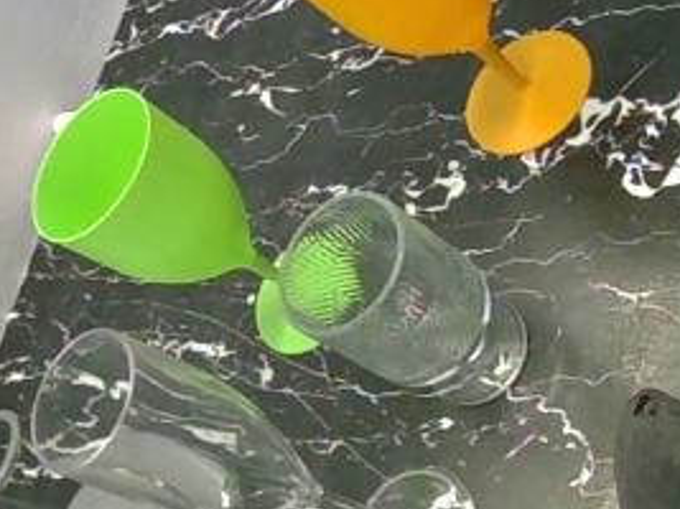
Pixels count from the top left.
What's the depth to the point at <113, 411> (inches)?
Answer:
15.8 in
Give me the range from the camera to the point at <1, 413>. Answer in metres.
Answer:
0.774 m
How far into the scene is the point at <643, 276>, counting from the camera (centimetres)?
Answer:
50.9 cm
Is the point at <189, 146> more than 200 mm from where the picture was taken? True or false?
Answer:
true
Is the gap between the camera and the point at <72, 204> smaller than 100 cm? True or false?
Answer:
true
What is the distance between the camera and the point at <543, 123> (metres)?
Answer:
0.581 m
